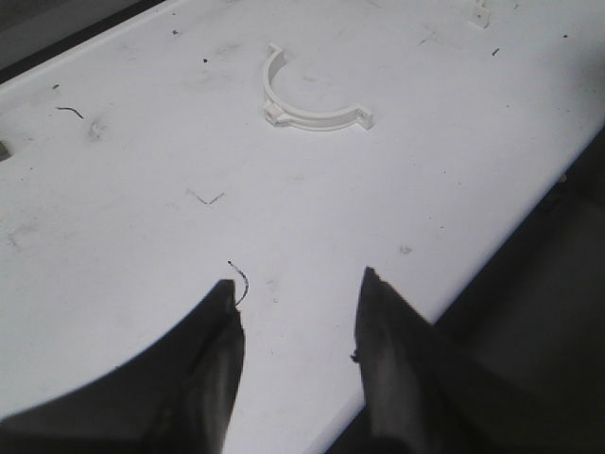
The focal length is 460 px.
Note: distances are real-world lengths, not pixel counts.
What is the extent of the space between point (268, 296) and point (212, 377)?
281mm

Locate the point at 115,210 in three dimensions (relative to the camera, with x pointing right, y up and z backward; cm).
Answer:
(-16.7, -0.4, -41.4)

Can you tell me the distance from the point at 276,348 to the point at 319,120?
0.227 meters

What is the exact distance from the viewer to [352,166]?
44.4 cm

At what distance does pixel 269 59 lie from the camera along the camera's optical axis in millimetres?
504

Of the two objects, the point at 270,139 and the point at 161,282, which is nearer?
the point at 161,282

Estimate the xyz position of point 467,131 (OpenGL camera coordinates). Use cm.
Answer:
(16.5, 7.4, -46.8)

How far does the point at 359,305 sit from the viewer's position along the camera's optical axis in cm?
12.4

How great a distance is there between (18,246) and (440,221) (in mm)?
361

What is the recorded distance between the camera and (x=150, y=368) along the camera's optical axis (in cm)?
7.8

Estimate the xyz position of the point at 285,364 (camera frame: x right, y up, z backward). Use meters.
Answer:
(-0.013, -0.116, -0.339)

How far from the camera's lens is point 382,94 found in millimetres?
500

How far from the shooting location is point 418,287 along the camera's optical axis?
37.3 cm

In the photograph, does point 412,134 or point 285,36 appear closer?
point 412,134

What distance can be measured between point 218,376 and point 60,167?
410mm

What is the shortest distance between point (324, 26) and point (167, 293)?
371 millimetres

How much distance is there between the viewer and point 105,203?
41.9 cm

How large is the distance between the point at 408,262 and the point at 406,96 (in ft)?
0.657

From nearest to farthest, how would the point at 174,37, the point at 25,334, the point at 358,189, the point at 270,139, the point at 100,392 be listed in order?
the point at 100,392, the point at 25,334, the point at 358,189, the point at 270,139, the point at 174,37

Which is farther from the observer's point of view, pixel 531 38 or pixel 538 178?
pixel 531 38

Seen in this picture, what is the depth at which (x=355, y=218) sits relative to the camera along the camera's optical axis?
41.1 centimetres

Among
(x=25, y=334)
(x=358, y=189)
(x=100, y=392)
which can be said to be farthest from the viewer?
(x=358, y=189)

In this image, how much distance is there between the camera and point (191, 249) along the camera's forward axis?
0.393 meters
